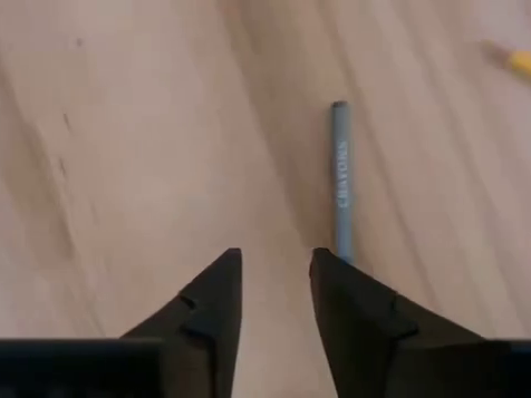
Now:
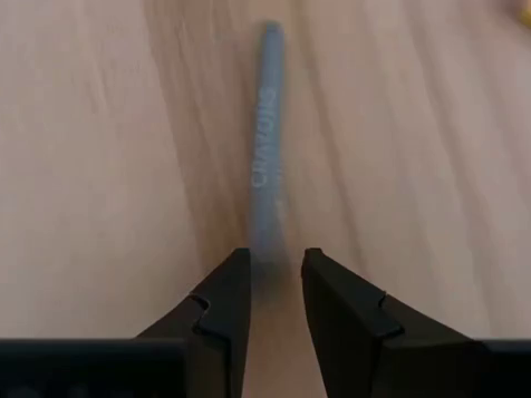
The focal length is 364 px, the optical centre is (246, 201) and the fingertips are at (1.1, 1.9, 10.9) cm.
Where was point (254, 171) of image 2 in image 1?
[339, 197]
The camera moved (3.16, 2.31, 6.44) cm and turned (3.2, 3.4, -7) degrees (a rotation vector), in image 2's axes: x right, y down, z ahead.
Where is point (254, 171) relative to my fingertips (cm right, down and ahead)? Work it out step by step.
In image 1: (339, 197)
Lens distortion: small
With the camera's turn undone = (339, 197) rotated by (-3.2, -3.4, 7) degrees = (315, 227)
Shift in x = 315 - 254 = 61 px
Pixels from centre = 315 - 246 = 69 px
Depth = (focal length * move right - pixels from centre * move ahead) / shift = (364 * 3.16 - 69 * 6.44) / 61 = (1150.24 - 444.36) / 61 = 705.88 / 61 = 11.6 cm
Right of the camera = (x - centre x) * depth / focal length = (254 - 246) * 11.6 / 364 = 0.3 cm
Down from the camera = (y - centre y) * depth / focal length = (171 - 201) * 11.6 / 364 = -1.0 cm
Offset = (right, down, depth) - fingertips = (0.3, -1.0, 11.6) - (1.1, 1.9, 10.9) = (-0.8, -2.9, 0.7) cm
Between the fingers? no
